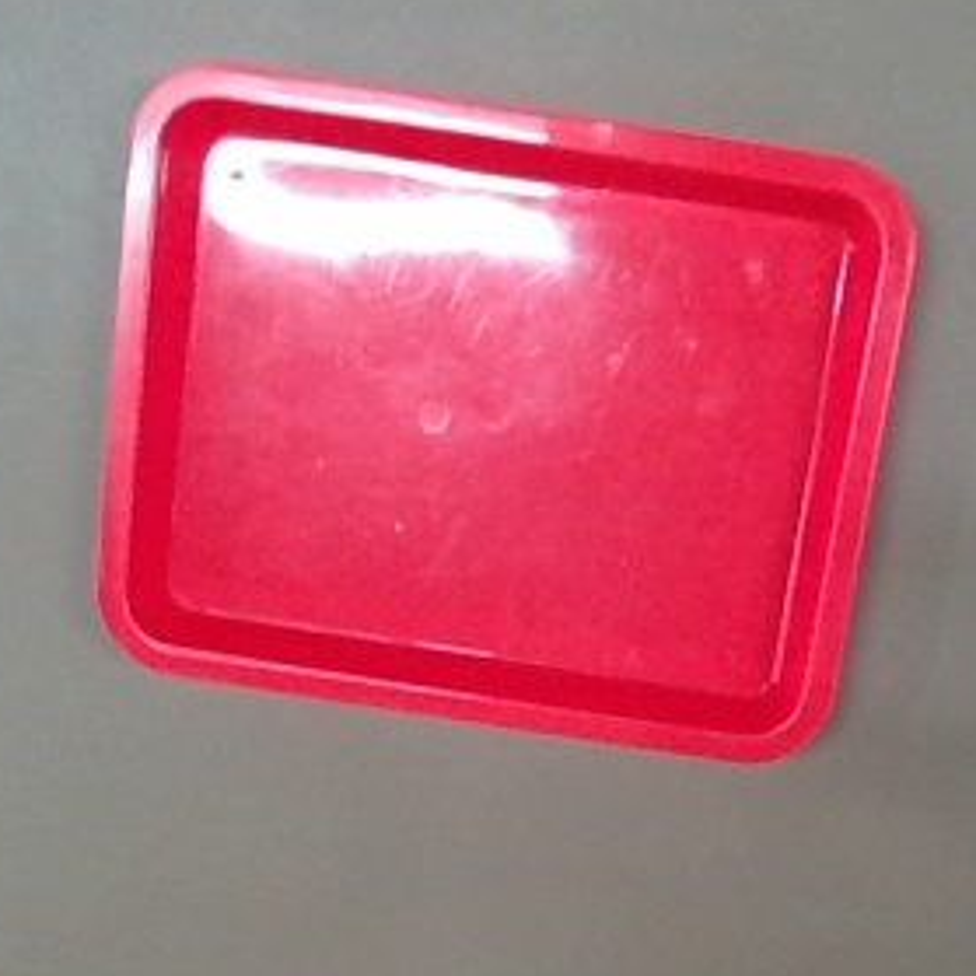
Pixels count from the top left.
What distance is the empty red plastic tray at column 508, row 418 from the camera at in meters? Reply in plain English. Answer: I'd estimate 0.614 meters.
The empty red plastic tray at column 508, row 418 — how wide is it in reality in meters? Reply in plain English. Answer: roughly 0.334 meters
